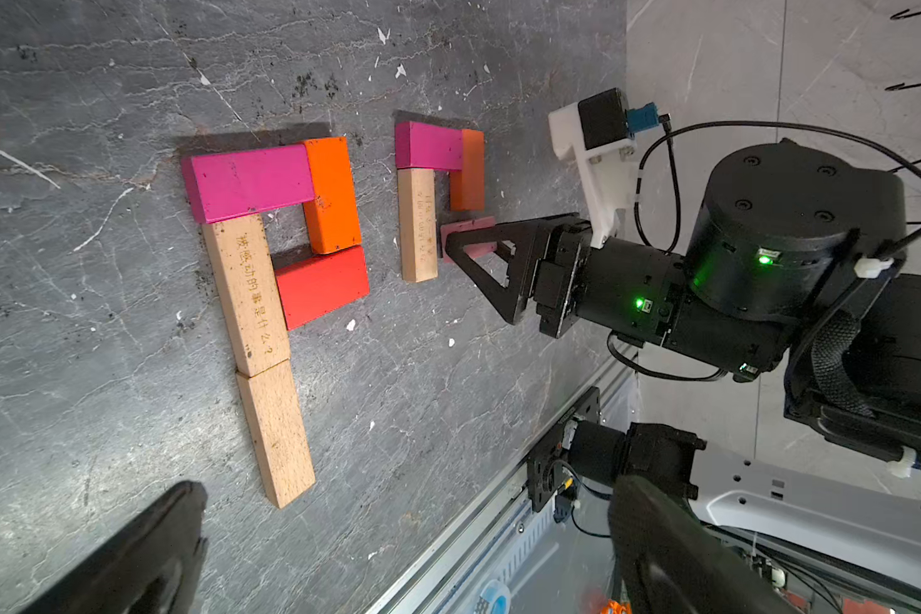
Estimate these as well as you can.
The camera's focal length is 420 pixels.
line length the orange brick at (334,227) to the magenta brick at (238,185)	58 mm
